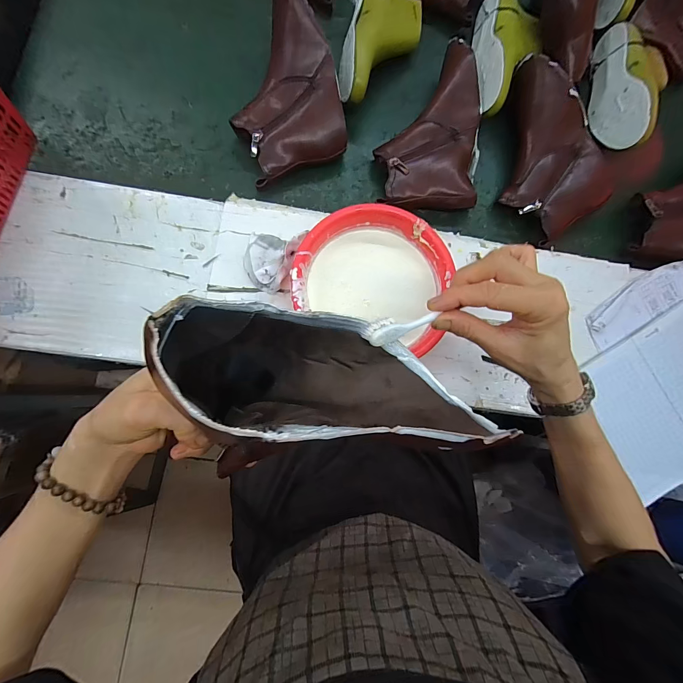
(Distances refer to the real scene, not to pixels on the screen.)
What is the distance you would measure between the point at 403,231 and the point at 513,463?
1.955 feet

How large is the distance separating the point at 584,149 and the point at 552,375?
1.410 feet

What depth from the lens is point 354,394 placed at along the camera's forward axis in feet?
0.82

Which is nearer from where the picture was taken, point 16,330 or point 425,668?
point 425,668

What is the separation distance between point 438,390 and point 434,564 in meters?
0.14

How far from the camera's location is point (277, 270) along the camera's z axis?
1.338ft

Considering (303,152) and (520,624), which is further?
(303,152)

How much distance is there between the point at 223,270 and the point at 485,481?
2.388 feet

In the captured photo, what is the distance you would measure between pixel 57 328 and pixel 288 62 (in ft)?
1.55

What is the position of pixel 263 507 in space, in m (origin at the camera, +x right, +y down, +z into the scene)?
(-0.106, 0.226, 0.440)

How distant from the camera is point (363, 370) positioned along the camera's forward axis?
0.26m

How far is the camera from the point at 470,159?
19.66 inches

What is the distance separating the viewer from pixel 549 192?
1.592 feet

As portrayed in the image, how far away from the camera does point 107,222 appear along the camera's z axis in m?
0.43

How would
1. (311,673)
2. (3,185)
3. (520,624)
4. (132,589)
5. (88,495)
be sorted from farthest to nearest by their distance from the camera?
(132,589)
(3,185)
(88,495)
(520,624)
(311,673)

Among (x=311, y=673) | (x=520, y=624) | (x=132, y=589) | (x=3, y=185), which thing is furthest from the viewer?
(x=132, y=589)

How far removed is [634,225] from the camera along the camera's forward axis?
499 mm

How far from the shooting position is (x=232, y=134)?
0.51 meters

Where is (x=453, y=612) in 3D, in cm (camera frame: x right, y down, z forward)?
(7.5, 18.1, 21.6)

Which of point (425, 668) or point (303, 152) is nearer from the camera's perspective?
point (425, 668)

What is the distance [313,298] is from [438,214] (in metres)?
0.26

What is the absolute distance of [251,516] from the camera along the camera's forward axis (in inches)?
17.31

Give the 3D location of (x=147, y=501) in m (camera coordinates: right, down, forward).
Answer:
(-0.644, 0.533, 1.077)
